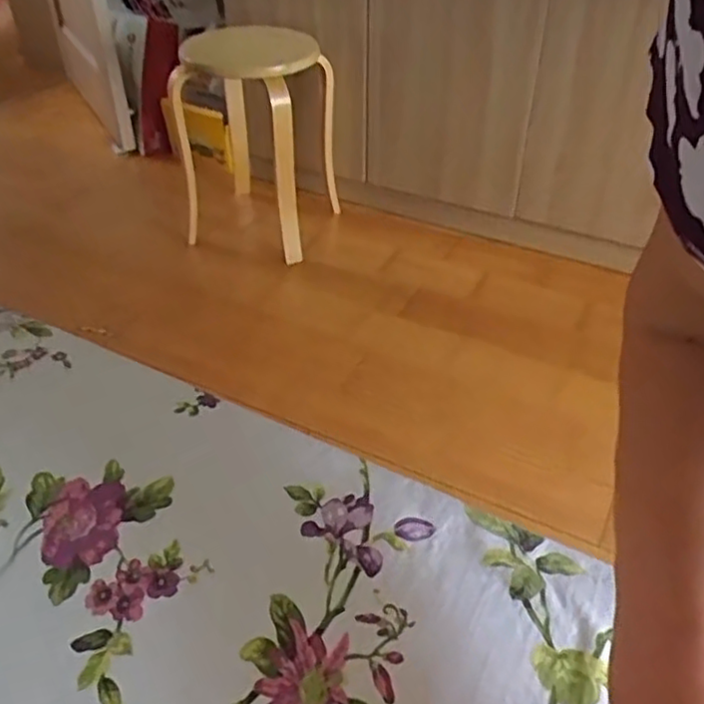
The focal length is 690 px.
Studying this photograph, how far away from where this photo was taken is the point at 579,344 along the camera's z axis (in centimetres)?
139.9

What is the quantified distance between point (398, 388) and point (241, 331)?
352mm

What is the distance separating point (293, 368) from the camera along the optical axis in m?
1.382

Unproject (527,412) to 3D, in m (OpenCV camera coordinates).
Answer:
(0.319, 0.110, 1.262)

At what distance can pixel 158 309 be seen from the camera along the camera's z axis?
1391 mm

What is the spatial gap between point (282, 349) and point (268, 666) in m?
1.074

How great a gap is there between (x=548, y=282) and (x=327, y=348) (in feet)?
1.738

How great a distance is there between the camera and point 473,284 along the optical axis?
5.090ft

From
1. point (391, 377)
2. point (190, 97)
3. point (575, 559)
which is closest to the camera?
point (575, 559)

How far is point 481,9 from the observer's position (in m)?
1.414

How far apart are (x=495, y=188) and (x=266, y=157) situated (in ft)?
2.141

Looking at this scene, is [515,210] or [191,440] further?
[515,210]

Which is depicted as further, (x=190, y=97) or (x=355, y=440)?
(x=190, y=97)

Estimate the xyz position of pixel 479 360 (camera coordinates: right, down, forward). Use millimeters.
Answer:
(250, 17, 1359)

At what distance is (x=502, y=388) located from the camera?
1.307m

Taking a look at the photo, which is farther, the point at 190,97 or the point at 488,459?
the point at 190,97

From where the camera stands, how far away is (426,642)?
389 millimetres

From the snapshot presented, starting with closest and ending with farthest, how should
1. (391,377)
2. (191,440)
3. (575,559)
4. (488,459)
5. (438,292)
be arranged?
(575,559) → (191,440) → (488,459) → (391,377) → (438,292)

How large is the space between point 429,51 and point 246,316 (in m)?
0.694

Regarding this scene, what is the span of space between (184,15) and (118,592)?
187.6 centimetres

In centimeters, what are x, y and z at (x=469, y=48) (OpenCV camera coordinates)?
(24.7, -64.1, 146.0)

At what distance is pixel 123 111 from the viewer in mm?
2122

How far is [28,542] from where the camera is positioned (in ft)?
1.447
